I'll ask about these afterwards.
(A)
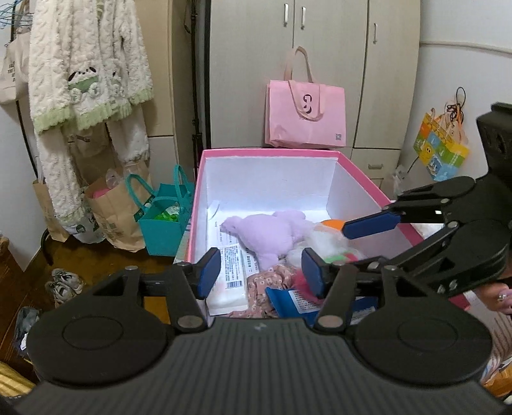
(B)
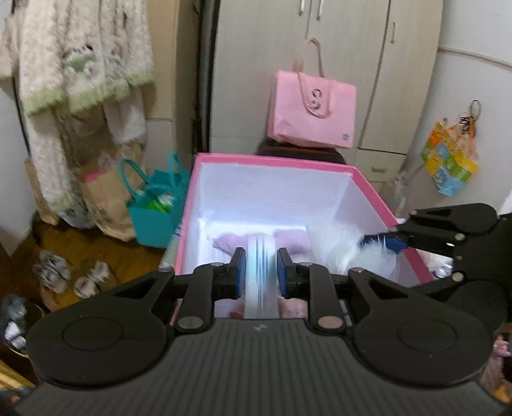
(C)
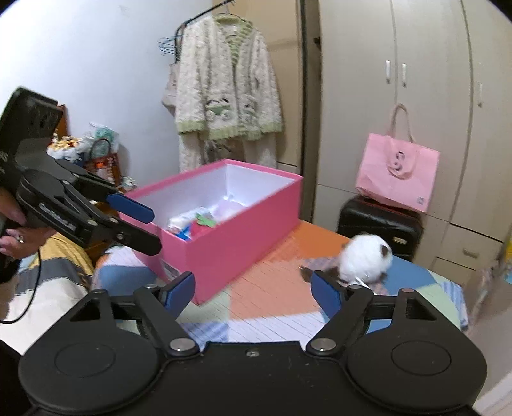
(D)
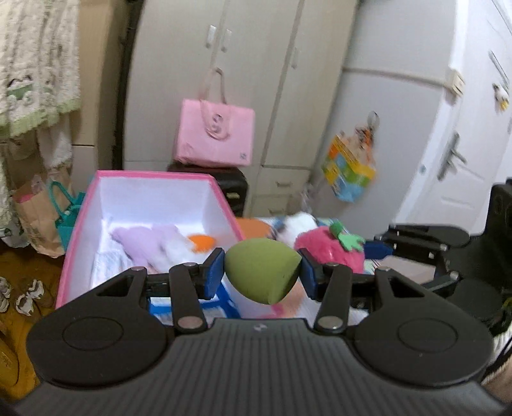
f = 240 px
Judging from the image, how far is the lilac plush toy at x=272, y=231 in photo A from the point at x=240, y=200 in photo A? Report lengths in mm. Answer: 90
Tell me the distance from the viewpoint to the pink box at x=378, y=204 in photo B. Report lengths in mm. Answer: 250
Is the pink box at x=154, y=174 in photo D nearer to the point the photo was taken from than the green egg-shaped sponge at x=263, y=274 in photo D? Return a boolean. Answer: False
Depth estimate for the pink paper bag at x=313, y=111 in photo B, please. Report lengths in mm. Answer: 821
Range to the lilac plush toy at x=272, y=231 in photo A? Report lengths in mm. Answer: 298
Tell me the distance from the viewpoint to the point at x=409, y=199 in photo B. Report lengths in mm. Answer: 1124
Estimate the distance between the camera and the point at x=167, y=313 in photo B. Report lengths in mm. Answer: 74
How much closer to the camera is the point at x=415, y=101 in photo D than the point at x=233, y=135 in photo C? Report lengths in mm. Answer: 301
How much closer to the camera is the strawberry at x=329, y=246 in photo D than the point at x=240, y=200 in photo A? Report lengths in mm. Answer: 191
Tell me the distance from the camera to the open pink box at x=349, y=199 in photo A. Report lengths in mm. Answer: 319
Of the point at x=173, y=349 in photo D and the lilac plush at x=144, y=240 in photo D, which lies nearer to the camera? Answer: point at x=173, y=349 in photo D
